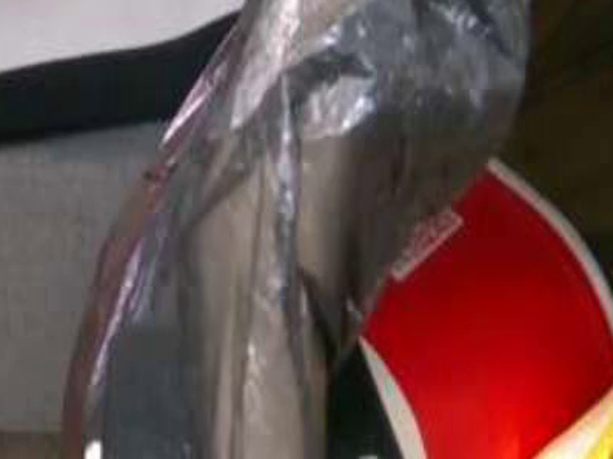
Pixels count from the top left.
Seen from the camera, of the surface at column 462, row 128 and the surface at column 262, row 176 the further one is the surface at column 462, row 128.
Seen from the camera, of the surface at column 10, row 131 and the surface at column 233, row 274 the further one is the surface at column 10, row 131.
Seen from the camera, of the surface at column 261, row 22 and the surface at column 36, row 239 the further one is the surface at column 36, row 239.
